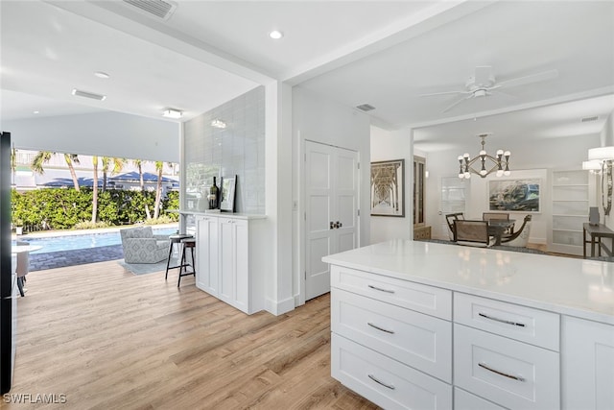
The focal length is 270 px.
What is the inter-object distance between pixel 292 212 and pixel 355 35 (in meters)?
1.93

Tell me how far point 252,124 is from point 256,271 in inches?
73.8

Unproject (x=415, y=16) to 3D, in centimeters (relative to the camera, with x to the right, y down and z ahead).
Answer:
(84, -144, 210)

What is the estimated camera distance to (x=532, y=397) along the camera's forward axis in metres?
1.17

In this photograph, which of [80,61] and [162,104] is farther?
[162,104]

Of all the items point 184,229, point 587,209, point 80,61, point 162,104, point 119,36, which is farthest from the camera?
point 587,209

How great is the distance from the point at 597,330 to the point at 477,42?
8.16ft

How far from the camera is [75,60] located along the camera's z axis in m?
2.81

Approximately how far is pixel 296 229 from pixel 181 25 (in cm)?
231

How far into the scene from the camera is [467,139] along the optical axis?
681 cm

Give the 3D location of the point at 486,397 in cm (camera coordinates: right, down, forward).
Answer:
(84, 89, 128)

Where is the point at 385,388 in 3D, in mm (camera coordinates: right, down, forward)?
(464, 1087, 1623)

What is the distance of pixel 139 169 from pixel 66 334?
8.70 metres

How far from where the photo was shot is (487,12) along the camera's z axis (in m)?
2.09

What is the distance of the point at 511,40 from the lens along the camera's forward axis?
248 centimetres

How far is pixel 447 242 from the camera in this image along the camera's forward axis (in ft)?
22.2

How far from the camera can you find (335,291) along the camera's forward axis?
1860 mm

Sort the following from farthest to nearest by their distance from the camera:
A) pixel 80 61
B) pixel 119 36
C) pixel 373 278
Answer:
1. pixel 80 61
2. pixel 119 36
3. pixel 373 278

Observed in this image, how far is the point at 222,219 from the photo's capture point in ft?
11.4

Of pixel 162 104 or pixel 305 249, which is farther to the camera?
pixel 162 104

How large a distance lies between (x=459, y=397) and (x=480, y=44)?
111 inches

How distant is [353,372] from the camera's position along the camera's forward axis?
5.81 ft

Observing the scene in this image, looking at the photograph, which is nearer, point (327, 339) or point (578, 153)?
point (327, 339)
